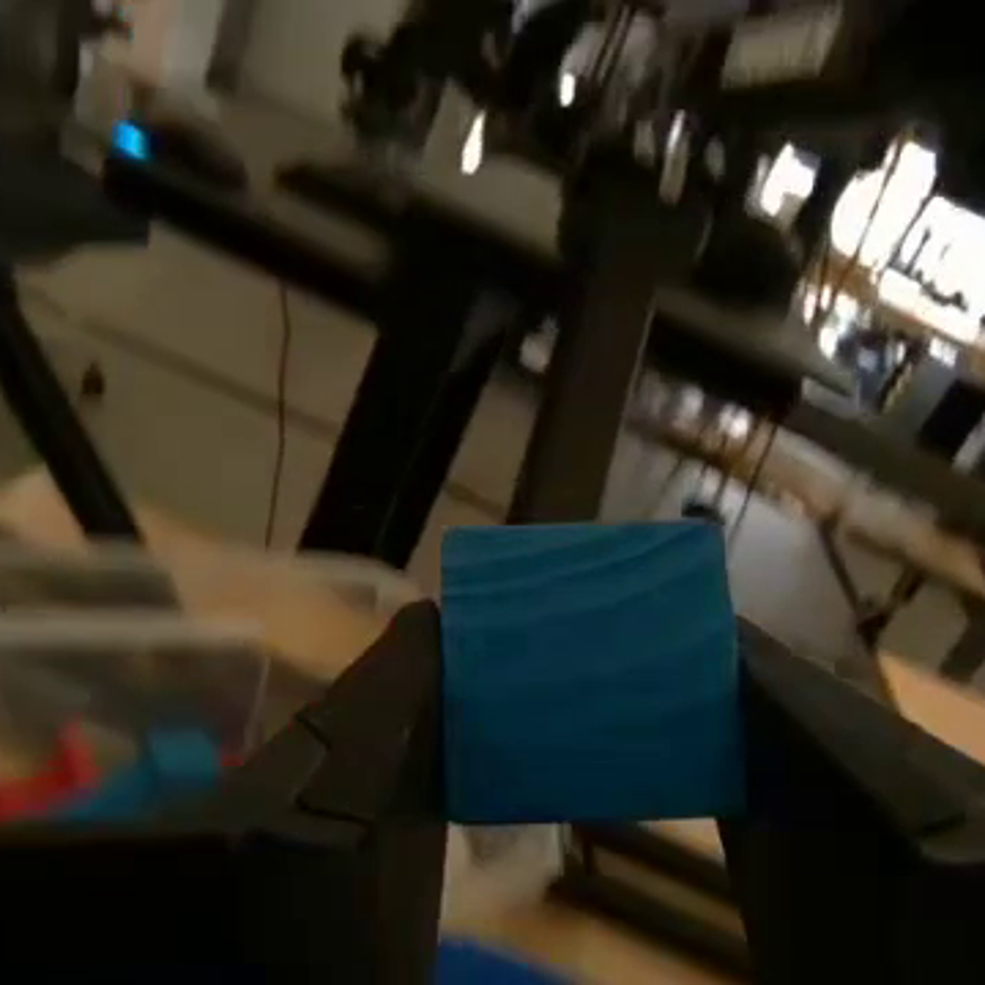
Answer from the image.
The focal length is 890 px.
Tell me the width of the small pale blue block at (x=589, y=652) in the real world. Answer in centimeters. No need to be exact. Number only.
3
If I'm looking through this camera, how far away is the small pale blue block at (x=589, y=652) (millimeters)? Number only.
90
